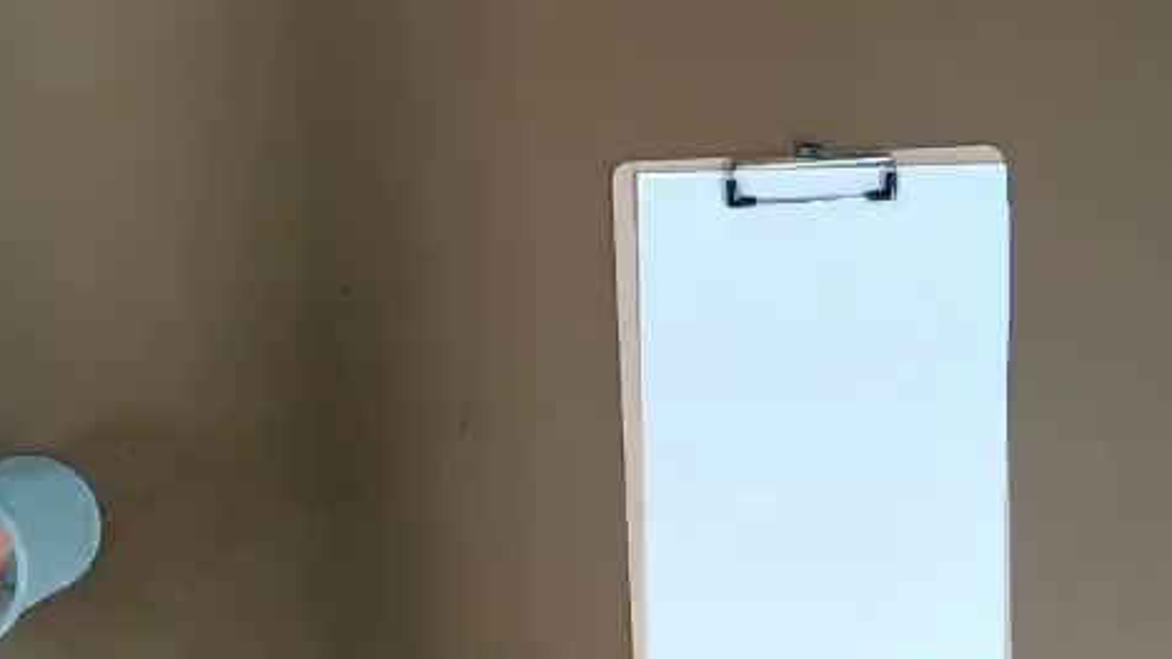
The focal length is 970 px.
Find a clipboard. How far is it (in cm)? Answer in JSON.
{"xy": [815, 299], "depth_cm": 55.9}
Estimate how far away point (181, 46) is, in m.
0.554
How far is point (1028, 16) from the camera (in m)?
0.551
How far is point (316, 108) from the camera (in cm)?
55.5
